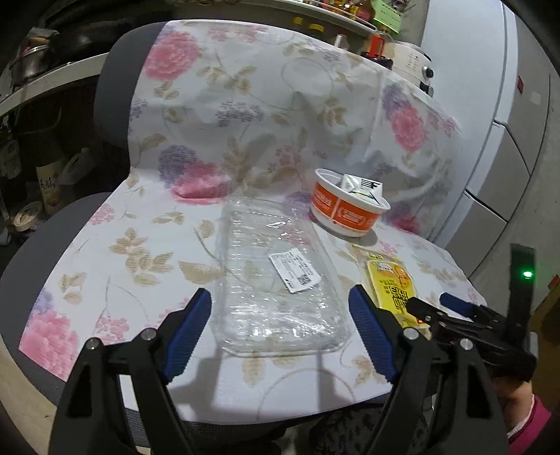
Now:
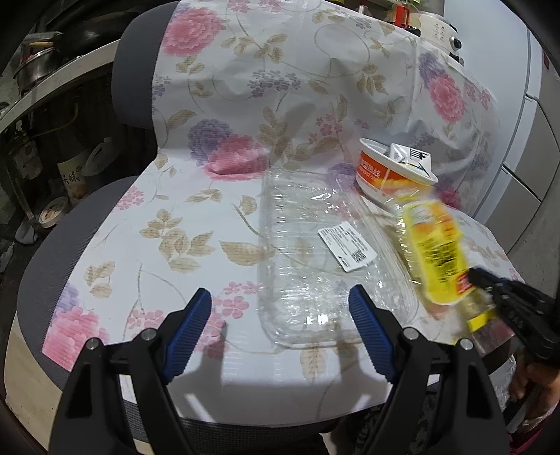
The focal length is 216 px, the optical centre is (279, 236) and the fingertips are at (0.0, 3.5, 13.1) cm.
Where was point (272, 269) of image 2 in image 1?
[224, 287]
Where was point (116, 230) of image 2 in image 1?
[87, 244]
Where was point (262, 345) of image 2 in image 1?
[210, 353]
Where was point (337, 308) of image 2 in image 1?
[280, 324]
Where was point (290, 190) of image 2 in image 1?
[248, 216]
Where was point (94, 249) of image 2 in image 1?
[68, 259]
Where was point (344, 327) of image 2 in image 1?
[285, 340]
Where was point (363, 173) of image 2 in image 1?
[316, 202]
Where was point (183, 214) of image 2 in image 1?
[148, 234]
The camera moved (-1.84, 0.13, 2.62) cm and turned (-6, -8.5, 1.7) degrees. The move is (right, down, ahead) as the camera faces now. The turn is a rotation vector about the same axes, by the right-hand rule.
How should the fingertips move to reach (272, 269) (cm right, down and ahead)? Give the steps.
Match in image 1: (224, 287)
Lens distortion: too large to triangulate
Depth by eye ~ 19.6 cm
Right of the camera = (x - centre x) * depth / focal length = (272 - 279) * 19.6 / 216 = -0.6 cm
Down from the camera = (y - centre y) * depth / focal length = (269 - 236) * 19.6 / 216 = 3.0 cm
From the fingertips = (right, down, depth) - fingertips = (-0.6, 3.0, 19.6) - (0.0, 3.5, 13.1) = (-0.6, -0.5, 6.5) cm
If I closed now, would that point be between the fingertips? no
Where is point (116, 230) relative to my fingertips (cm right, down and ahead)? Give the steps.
Match in image 1: (87, 244)
Lens distortion: too large to triangulate
Depth by eye ~ 21.0 cm
Right of the camera ~ -20.1 cm
Down from the camera ~ -0.7 cm
From the fingertips = (right, down, depth) - fingertips = (-20.1, -0.7, 21.0) - (0.0, 3.5, 13.1) = (-20.1, -4.2, 7.9) cm
If I closed now, would that point be between the fingertips? no
